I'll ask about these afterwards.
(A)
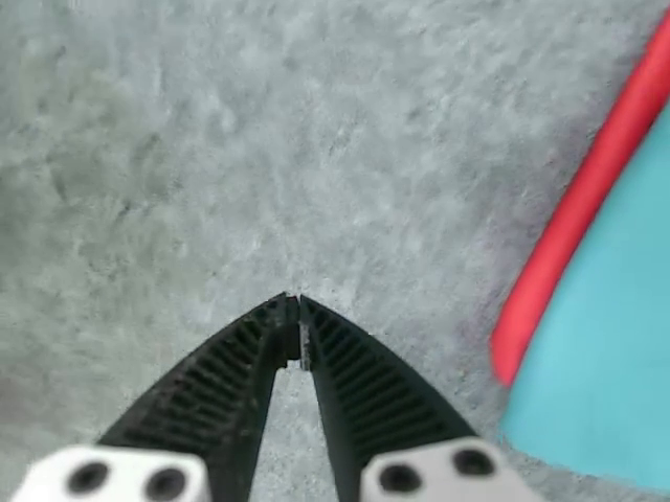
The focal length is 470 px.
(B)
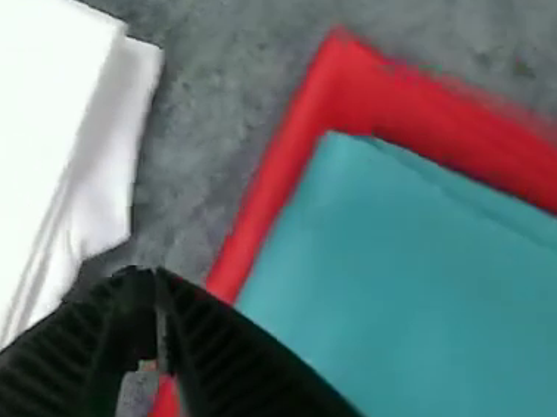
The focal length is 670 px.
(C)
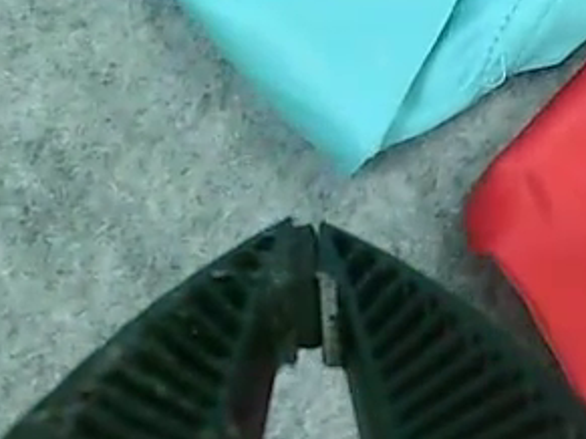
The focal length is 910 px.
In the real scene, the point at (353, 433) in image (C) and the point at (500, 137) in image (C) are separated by 9.2 centimeters, point to point.
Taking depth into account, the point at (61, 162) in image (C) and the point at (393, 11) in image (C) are 8.7 centimeters apart.
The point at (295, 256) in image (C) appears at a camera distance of 12.7 centimeters.
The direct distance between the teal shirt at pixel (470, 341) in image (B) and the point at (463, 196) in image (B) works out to 4.2 centimeters.
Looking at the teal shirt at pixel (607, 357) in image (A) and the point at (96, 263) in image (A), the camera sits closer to the teal shirt at pixel (607, 357) in image (A).
